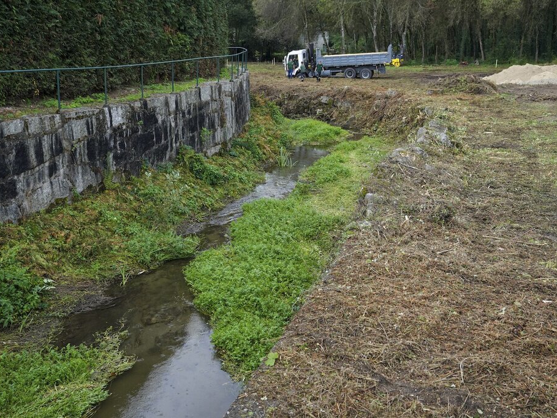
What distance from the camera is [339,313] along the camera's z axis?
22.0 feet

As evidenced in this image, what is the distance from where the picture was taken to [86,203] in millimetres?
10599

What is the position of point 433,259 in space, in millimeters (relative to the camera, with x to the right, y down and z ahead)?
(2221, 724, 7938)

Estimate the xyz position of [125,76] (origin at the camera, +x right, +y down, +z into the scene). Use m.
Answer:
(-3.83, -3.34, 14.06)

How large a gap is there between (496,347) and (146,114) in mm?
9551

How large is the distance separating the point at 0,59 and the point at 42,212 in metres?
2.80

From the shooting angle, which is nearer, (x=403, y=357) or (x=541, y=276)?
(x=403, y=357)

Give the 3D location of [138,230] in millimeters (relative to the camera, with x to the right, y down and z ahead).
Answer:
(-2711, 408, 10803)

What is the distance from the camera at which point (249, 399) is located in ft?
17.7

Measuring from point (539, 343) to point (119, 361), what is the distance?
508 centimetres

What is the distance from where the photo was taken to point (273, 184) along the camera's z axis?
15.9 m

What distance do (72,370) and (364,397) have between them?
3.74 metres

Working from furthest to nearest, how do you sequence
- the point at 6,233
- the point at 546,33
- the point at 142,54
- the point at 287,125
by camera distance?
1. the point at 546,33
2. the point at 287,125
3. the point at 142,54
4. the point at 6,233

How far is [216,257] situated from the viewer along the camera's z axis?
1025 centimetres

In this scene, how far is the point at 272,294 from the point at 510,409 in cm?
422

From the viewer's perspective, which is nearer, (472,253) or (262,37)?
(472,253)

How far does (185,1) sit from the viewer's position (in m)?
17.1

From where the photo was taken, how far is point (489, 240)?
8605mm

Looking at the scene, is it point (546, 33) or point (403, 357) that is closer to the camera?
point (403, 357)

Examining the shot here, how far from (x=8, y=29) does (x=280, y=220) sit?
6201 mm

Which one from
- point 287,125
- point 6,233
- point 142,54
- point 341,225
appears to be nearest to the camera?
point 6,233

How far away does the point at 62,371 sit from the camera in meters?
6.77

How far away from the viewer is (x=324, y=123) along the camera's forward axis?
81.5ft
